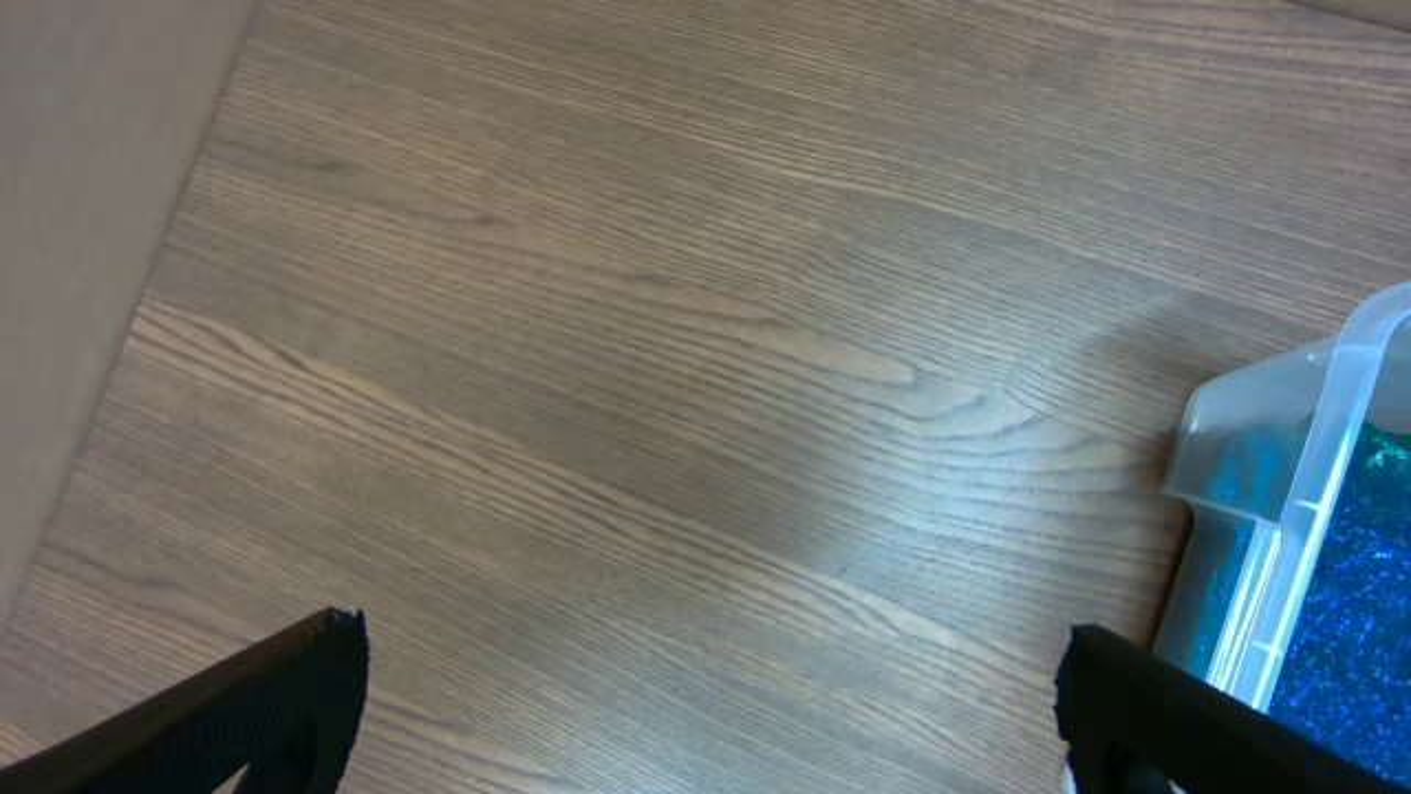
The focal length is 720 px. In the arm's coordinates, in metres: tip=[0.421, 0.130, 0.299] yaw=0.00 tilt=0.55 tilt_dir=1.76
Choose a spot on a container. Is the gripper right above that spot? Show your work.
Container: at (1275, 417)
Where the gripper would land: (768, 509)
Gap right in the picture ≈ 0.207 m
Gap up in the picture ≈ 0.046 m
Picture right, in the arm's axes = (cos(yaw), sin(yaw)) = (cos(0.00), sin(0.00)) = (1.000, 0.000)
Picture up, in the arm's axes = (-sin(yaw), cos(yaw)) = (0.000, 1.000)
Move = gap right × picture right + gap up × picture up = 0.207 × (1.000, 0.000) + 0.046 × (0.000, 1.000) = (0.207, 0.046) m
New position = tip + move = (0.421, 0.130) + (0.207, 0.046) = (0.628, 0.176) m
Distance to move = √(0.207² + 0.046²) = 0.212 m
Lined up (within 0.02 m)? 0.212 ≥ 0.02, so no
